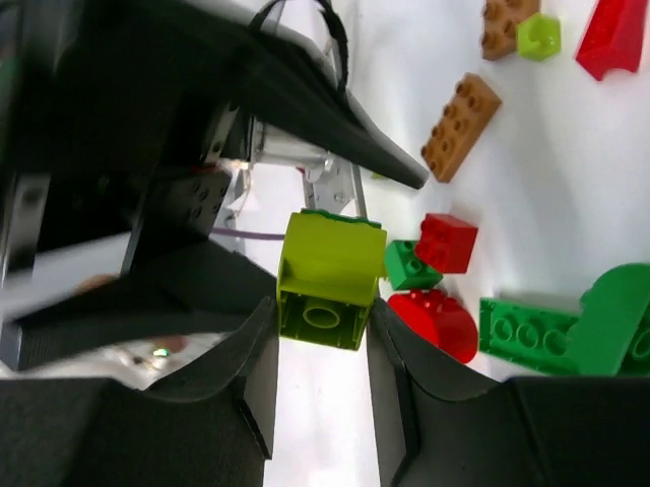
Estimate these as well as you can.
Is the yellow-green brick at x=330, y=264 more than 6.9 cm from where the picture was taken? Yes.
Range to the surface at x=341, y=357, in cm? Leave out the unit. 41.4
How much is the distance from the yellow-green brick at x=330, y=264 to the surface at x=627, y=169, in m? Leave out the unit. 0.139
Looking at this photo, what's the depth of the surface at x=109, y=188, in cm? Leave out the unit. 14.8
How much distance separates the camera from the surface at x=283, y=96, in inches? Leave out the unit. 4.6
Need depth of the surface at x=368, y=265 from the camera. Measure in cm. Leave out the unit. 12.3
